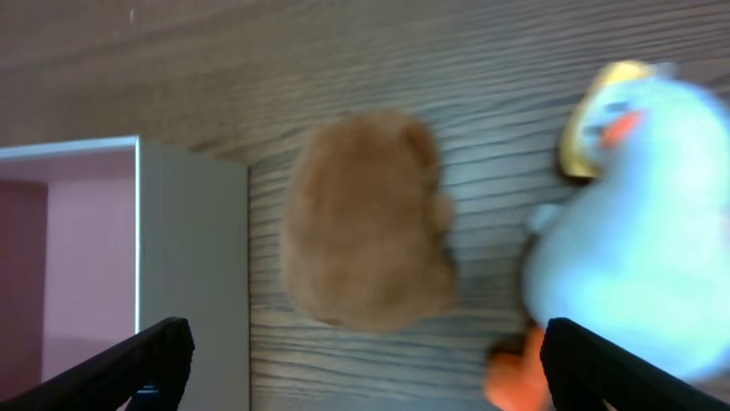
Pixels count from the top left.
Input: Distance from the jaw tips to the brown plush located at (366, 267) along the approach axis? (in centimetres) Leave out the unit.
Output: 5.1
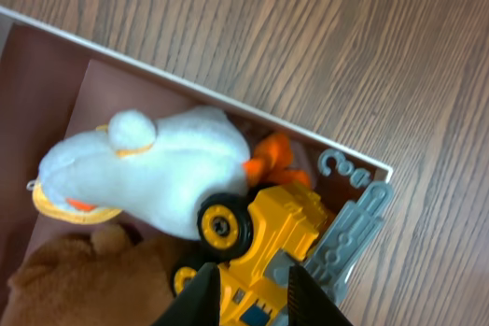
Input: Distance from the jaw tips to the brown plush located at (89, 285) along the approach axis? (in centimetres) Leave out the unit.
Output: 5.3
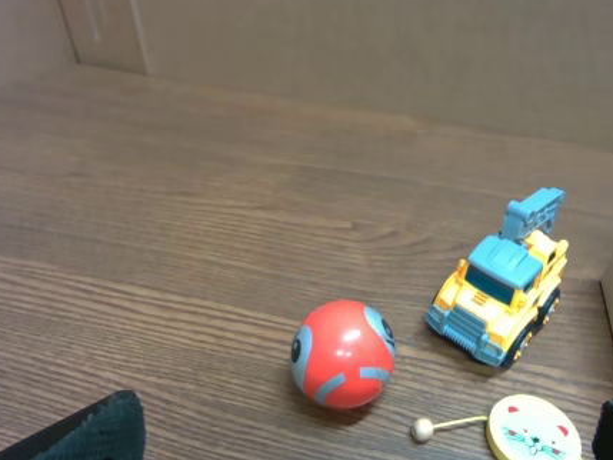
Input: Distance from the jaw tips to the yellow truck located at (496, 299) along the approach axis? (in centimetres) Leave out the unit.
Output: 17.1
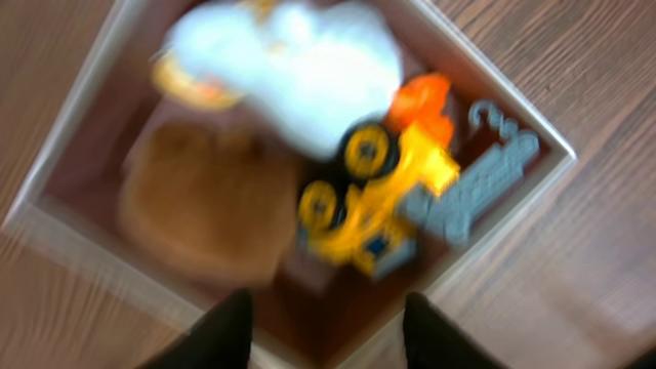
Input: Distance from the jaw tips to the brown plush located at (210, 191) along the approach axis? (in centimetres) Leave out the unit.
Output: 8.9
